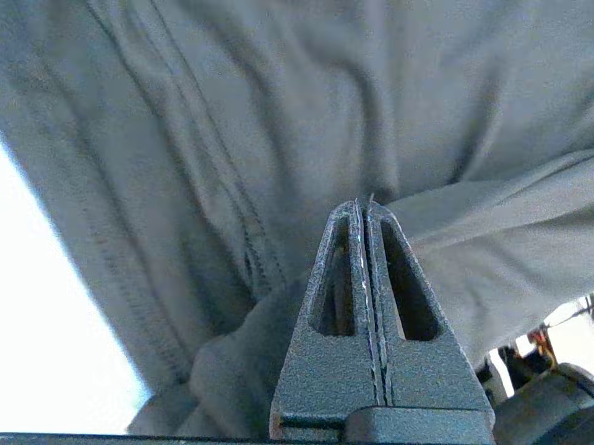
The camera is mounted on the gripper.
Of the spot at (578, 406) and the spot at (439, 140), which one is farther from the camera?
the spot at (578, 406)
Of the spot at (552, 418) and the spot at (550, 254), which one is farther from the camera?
the spot at (552, 418)
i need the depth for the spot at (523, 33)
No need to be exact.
18 cm
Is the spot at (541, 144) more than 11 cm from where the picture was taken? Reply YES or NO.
YES
